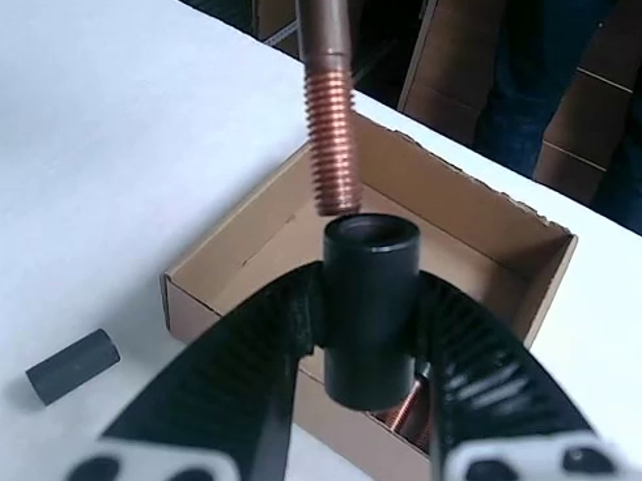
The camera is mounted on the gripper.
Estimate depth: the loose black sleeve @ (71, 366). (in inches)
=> approx. 10.3 in
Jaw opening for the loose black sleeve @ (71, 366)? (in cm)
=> approx. 1.7 cm
